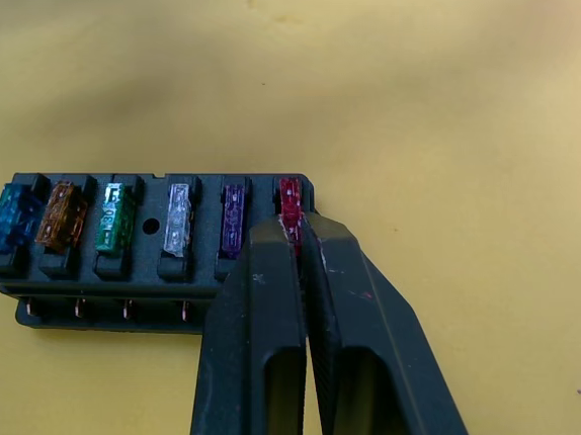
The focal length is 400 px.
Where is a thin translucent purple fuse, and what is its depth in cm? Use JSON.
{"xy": [235, 192], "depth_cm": 11.2}
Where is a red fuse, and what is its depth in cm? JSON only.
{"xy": [289, 185], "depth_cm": 11.1}
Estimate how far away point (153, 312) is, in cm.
11.8
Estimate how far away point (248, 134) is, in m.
0.15
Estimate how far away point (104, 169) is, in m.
0.15
